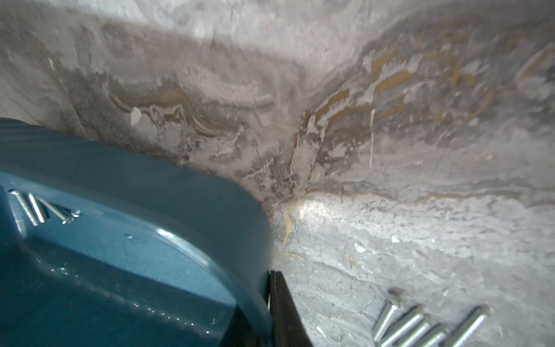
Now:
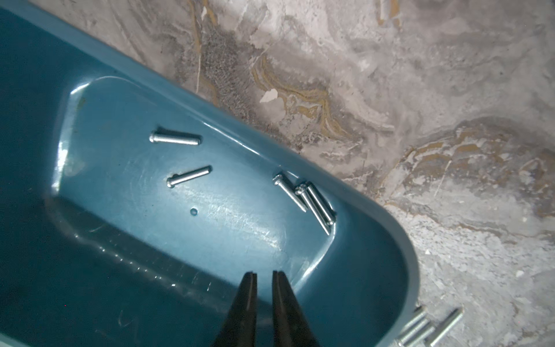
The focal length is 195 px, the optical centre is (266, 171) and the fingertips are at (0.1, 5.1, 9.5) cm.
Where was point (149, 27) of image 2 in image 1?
[30, 97]
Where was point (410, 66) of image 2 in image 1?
[251, 6]
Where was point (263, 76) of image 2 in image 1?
[120, 99]
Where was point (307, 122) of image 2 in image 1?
[179, 129]
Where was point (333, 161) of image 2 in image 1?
[224, 161]
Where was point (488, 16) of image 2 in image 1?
out of view
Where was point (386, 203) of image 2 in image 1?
[308, 191]
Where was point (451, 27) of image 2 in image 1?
out of view
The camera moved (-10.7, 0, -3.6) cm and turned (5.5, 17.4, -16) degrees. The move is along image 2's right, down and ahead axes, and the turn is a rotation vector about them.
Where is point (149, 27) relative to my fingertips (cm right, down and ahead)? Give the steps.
In image 1: (30, 97)
Lens distortion: small
Without the rotation = (30, 97) rotated by (-5.5, -17.4, 16) degrees = (-123, -23)
Disparity in x = -123 - 149 = -272 px
Pixels from centre = -123 - 266 = -389 px
Depth = (focal length * move right - pixels from centre * move ahead) / disparity = (195 * (-10.7) - (-389) * (-3.6)) / (-272) = (-2086.5 - 1400.4) / (-272) = -3486.9 / (-272) = 12.8 cm
Right of the camera: about -7.8 cm
Down from the camera: about -8.8 cm
From the fingertips = (right, down, depth) - fingertips = (-7.8, -8.8, 12.8) - (0.1, 5.1, 9.5) = (-7.9, -13.9, 3.3) cm
Between the fingers? no
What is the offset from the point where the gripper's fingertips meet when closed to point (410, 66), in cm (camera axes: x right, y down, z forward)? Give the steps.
In image 1: (251, 6)
Lens distortion: small
Without the rotation = (251, 6) rotated by (-5.5, -17.4, 16) degrees = (236, 25)
Disparity in x = 236 - 410 = -174 px
Pixels from centre = 236 - 266 = -30 px
Depth = (focal length * move right - pixels from centre * move ahead) / disparity = (195 * (-10.7) - (-30) * (-3.6)) / (-174) = (-2086.5 - 108) / (-174) = -2194.5 / (-174) = 12.6 cm
Right of the camera: about 9.3 cm
Down from the camera: about -6.3 cm
From the fingertips = (right, down, depth) - fingertips = (9.3, -6.3, 12.6) - (0.1, 5.1, 9.5) = (9.2, -11.4, 3.1) cm
Between the fingers? no
